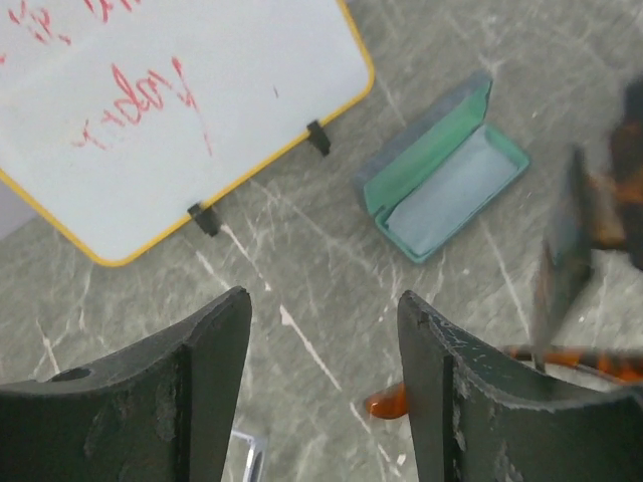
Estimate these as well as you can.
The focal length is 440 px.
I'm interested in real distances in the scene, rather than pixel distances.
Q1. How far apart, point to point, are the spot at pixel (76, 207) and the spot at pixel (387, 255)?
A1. 30cm

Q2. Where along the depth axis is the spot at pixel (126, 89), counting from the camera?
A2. 39cm

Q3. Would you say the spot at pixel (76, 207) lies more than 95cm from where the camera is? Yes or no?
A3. no

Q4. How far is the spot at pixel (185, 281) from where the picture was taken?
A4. 46cm

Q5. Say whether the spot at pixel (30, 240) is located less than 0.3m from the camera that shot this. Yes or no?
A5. no

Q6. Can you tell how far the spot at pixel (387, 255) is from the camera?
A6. 43cm

